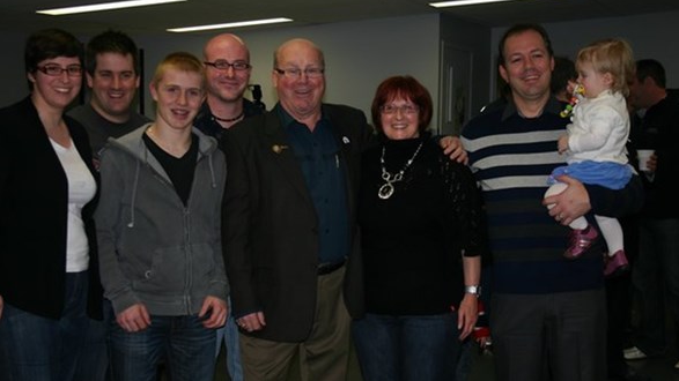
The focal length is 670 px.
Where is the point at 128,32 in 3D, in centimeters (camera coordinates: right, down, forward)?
(-316, -237, 1007)

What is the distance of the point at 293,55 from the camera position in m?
2.57

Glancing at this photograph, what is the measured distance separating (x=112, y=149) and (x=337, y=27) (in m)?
7.14

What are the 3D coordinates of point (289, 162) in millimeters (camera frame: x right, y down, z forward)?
(-184, -105, 2480)

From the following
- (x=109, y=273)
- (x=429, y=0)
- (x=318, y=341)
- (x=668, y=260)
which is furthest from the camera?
(x=429, y=0)

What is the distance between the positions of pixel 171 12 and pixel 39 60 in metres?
6.02

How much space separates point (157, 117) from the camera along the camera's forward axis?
2.33m

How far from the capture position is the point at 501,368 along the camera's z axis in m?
2.49

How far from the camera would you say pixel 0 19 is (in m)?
8.64

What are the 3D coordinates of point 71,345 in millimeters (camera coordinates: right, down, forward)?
(-919, 533, 2303)

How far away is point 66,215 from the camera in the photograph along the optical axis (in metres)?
2.19

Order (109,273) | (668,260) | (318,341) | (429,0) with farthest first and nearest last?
1. (429,0)
2. (668,260)
3. (318,341)
4. (109,273)

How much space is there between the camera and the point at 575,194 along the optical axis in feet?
7.47

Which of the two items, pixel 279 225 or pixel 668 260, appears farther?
pixel 668 260

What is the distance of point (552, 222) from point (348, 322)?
89cm

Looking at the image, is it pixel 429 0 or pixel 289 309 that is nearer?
pixel 289 309

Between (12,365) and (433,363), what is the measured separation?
1405 millimetres

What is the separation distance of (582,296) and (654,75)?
2.45 m

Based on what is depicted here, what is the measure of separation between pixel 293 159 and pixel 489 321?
963mm

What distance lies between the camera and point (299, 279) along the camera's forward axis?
2.47 metres

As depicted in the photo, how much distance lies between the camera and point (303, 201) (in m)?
2.47

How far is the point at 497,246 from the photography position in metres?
2.45
